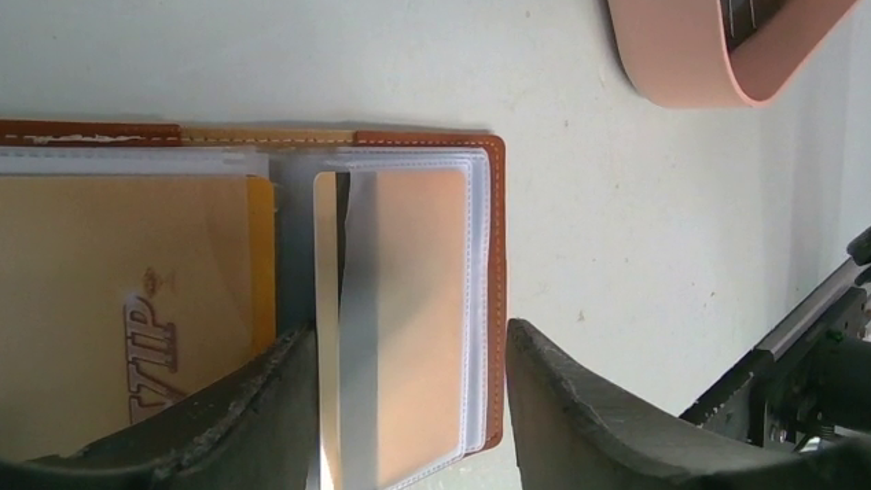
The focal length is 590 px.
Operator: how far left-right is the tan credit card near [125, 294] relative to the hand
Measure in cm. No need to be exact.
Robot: Left 5 centimetres.
